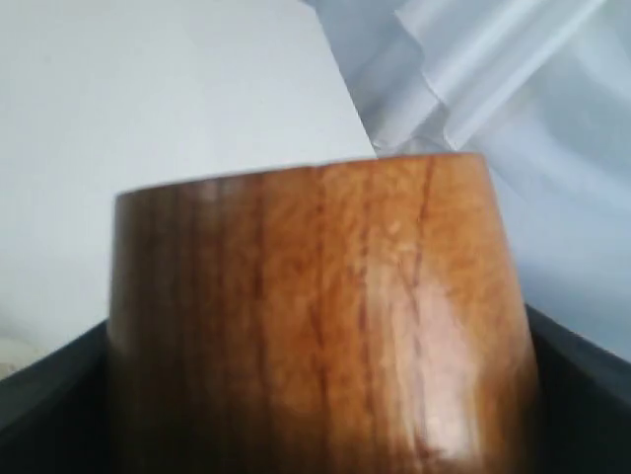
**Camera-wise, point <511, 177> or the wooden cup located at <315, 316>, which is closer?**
the wooden cup located at <315, 316>

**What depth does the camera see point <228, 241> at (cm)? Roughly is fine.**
7 centimetres

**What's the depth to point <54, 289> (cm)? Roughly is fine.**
35 centimetres

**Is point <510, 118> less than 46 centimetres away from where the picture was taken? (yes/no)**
no

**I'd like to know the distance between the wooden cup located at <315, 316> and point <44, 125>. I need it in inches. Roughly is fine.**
17 inches

